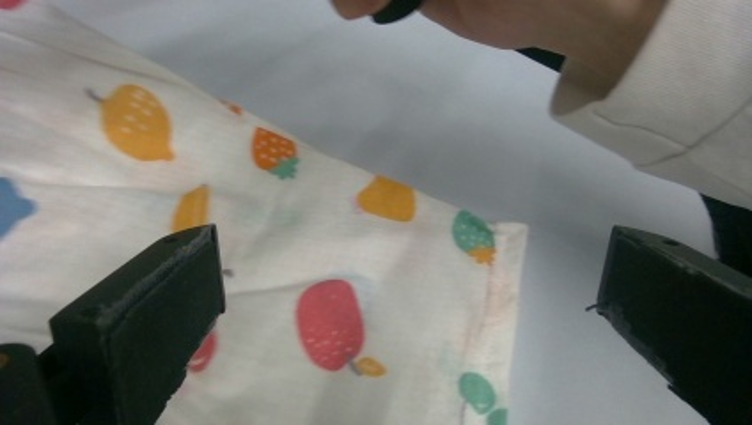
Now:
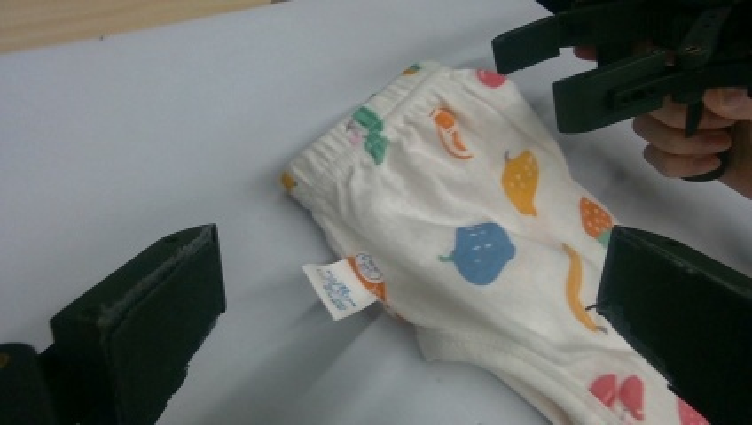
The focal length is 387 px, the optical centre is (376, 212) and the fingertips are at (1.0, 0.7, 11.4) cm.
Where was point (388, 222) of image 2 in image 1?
out of view
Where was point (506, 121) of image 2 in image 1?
[54, 50]
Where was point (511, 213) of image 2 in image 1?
[108, 164]
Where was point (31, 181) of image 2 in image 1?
out of view
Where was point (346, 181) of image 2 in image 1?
out of view
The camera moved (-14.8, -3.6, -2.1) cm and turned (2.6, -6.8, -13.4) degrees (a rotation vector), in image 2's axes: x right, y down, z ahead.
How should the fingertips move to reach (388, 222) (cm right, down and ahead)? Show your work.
Same point in image 1: out of view, so can't triangulate
Estimated depth ≈ 14.7 cm
Right of the camera = (x − centre x) × depth ÷ focal length = (388 − 376) × 14.7 ÷ 387 = 0.5 cm
Down from the camera = (y − centre y) × depth ÷ focal length = (222 − 212) × 14.7 ÷ 387 = 0.4 cm
From the fingertips = (right, down, depth) − fingertips = (0.5, 0.4, 14.7) − (1.0, 0.7, 11.4) = (-0.5, -0.3, 3.3) cm
Between the fingers? no
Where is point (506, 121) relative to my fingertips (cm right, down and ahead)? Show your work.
Same point in image 1: (54, 50)
Lens distortion: small
Without the rotation = (54, 50) rotated by (-2.6, 6.8, 13.4) degrees = (168, 24)
Parallax in x = 168 − 506 = -338 px
Pixels from centre = 168 − 376 = -208 px
Depth = (focal length × move right − pixels from centre × move ahead) ÷ parallax = (387 × (-14.8) − (-208) × (-2.1)) ÷ (-338) = (-5727.6 − 436.8) ÷ (-338) = -6164.4 ÷ (-338) = 18.2 cm
Right of the camera = (x − centre x) × depth ÷ focal length = (506 − 376) × 18.2 ÷ 387 = 6.1 cm
Down from the camera = (y − centre y) × depth ÷ focal length = (121 − 212) × 18.2 ÷ 387 = -4.3 cm
From the fingertips = (right, down, depth) − fingertips = (6.1, -4.3, 18.2) − (1.0, 0.7, 11.4) = (5.1, -5.0, 6.8) cm
Between the fingers? no
